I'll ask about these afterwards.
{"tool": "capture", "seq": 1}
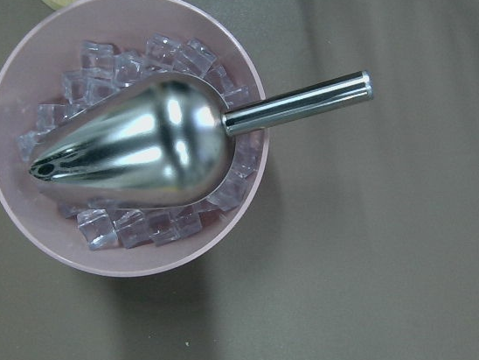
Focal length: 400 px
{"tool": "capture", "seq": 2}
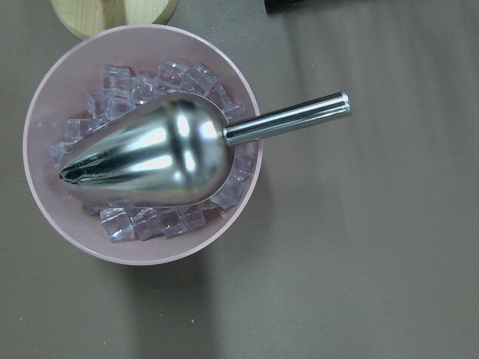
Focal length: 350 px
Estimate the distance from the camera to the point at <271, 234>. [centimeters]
37.1 cm.
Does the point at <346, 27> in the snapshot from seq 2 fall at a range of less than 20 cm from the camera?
Nope.
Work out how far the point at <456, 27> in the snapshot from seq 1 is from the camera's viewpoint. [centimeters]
36.6 cm.
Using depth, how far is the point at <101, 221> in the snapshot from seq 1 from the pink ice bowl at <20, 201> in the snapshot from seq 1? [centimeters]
5.7 cm.
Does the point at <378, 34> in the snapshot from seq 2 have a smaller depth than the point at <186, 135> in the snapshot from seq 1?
Nope.
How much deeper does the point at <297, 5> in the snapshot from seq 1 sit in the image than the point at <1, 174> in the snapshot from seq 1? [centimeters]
8.6 cm.
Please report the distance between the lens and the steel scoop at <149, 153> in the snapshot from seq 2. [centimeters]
27.2 cm.
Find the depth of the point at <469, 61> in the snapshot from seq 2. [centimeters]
37.0 cm.
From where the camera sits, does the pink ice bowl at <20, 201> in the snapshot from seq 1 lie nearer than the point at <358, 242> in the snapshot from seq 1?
Yep.
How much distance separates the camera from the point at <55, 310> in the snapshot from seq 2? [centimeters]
37.7 cm.
